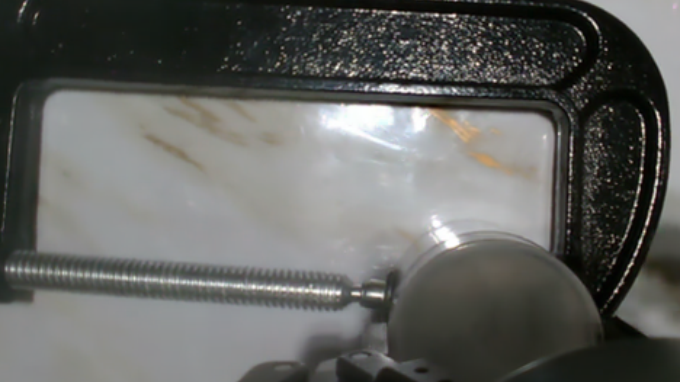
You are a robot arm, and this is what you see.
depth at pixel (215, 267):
27.3 cm
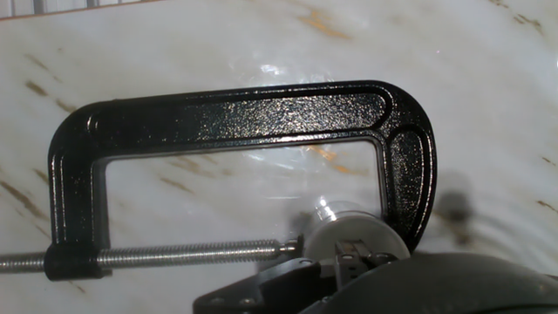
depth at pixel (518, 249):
31.1 cm
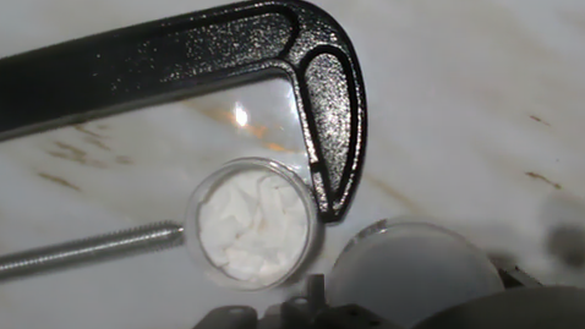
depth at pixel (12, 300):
34.8 cm
